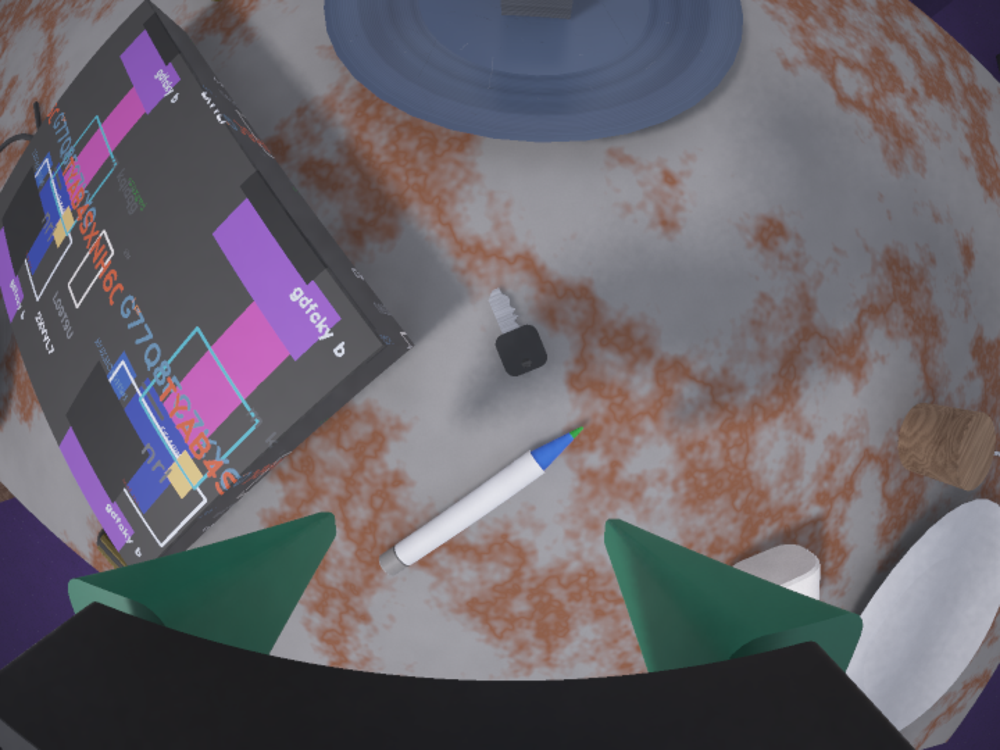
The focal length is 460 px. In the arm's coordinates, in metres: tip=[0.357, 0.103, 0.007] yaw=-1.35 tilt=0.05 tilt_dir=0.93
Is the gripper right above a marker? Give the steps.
Marker: at (474, 506)
Going straight down, the gripper lands at: (482, 477)
Gap right in the picture ≈ -0.002 m
Gap up in the picture ≈ -0.009 m
Picture right, in the arm's axes = (cos(yaw), sin(yaw)) = (cos(-1.35), sin(-1.35)) = (0.219, -0.976)
Picture up, in the arm's axes = (-sin(yaw), cos(yaw)) = (0.976, 0.219)
Move = gap right × picture right + gap up × picture up = -0.002 × (0.219, -0.976) + (-0.009) × (0.976, 0.219) = (-0.009, 0.000) m
Target = tip + move = (0.357, 0.103) + (-0.009, 0.000) = (0.348, 0.103) m
Length of the move = √((-0.009)² + 0.000²) = 0.009 m
Lined up (within 0.02 m)? 0.009 < 0.02, so yes
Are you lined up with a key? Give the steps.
Key: at (515, 338)
Going straight down, the gripper lands at: (482, 477)
Gap right in the picture ≈ 0.014 m
Gap up in the picture ≈ 0.059 m
Picture right, in the arm's axes = (cos(yaw), sin(yaw)) = (cos(-1.35), sin(-1.35)) = (0.219, -0.976)
Picture up, in the arm's axes = (-sin(yaw), cos(yaw)) = (0.976, 0.219)
Move = gap right × picture right + gap up × picture up = 0.014 × (0.219, -0.976) + 0.059 × (0.976, 0.219) = (0.061, -0.001) m
Target = tip + move = (0.357, 0.103) + (0.061, -0.001) = (0.418, 0.102) m
Length of the move = √(0.061² + (-0.001)²) = 0.061 m
Lined up (within 0.02 m)? 0.061 ≥ 0.02, so no
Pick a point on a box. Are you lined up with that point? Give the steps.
Box: at (175, 293)
Going straight down, the gripper lands at: (482, 477)
Gap right in the picture ≈ -0.118 m
Gap up in the picture ≈ 0.077 m
Picture right, in the arm's axes = (cos(yaw), sin(yaw)) = (cos(-1.35), sin(-1.35)) = (0.219, -0.976)
Picture up, in the arm's axes = (-sin(yaw), cos(yaw)) = (0.976, 0.219)
Move = gap right × picture right + gap up × picture up = -0.118 × (0.219, -0.976) + 0.077 × (0.976, 0.219) = (0.049, 0.132) m
Target = tip + move = (0.357, 0.103) + (0.049, 0.132) = (0.406, 0.235) m
Length of the move = √(0.049² + 0.132²) = 0.141 m
Lined up (within 0.02 m)? 0.141 ≥ 0.02, so no
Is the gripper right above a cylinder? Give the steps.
Cylinder: at (947, 445)
Going straight down, the gripper lands at: (482, 477)
Gap right in the picture ≈ 0.225 m
Gap up in the picture ≈ 0.015 m
Picture right, in the arm's axes = (cos(yaw), sin(yaw)) = (cos(-1.35), sin(-1.35)) = (0.219, -0.976)
Picture up, in the arm's axes = (-sin(yaw), cos(yaw)) = (0.976, 0.219)
Move = gap right × picture right + gap up × picture up = 0.225 × (0.219, -0.976) + 0.015 × (0.976, 0.219) = (0.064, -0.216) m
Target = tip + move = (0.357, 0.103) + (0.064, -0.216) = (0.421, -0.113) m
Length of the move = √(0.064² + (-0.216)²) = 0.225 m
Lined up (within 0.02 m)? 0.225 ≥ 0.02, so no
